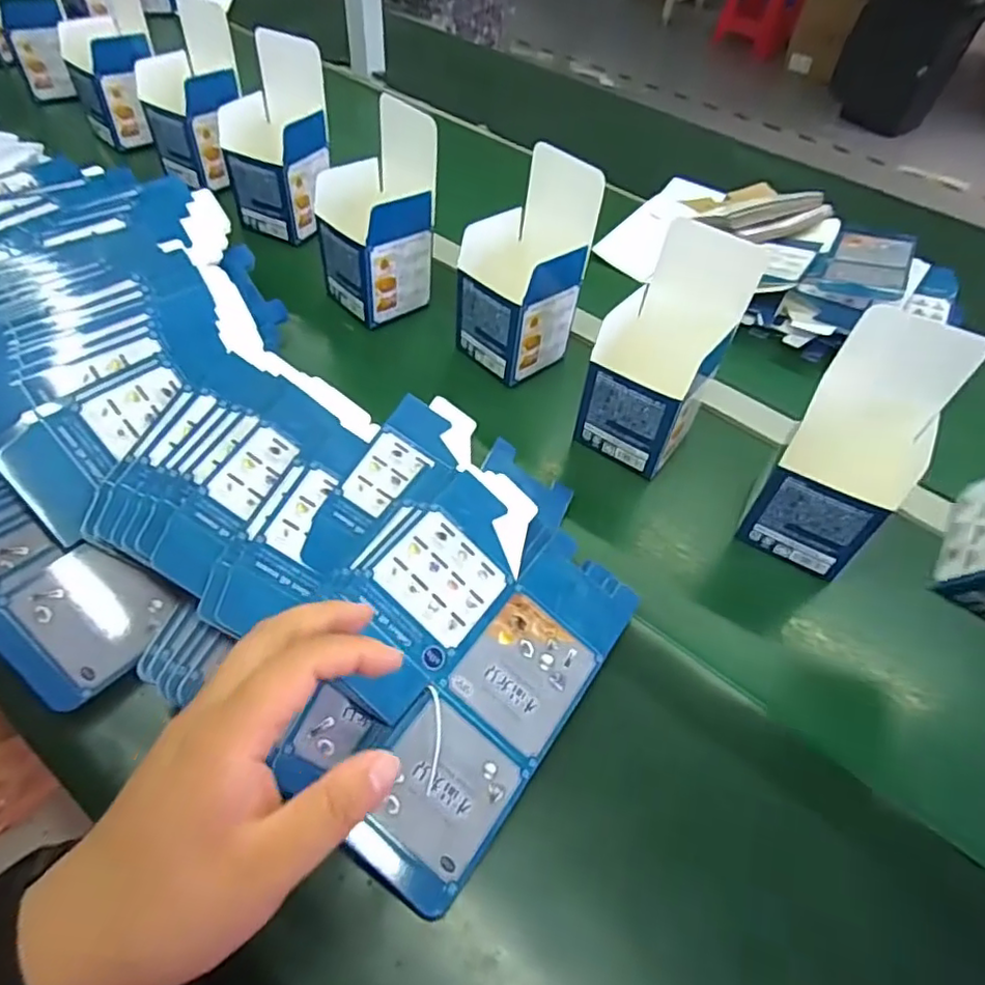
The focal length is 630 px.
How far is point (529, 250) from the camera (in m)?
0.534
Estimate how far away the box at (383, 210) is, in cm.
62.0
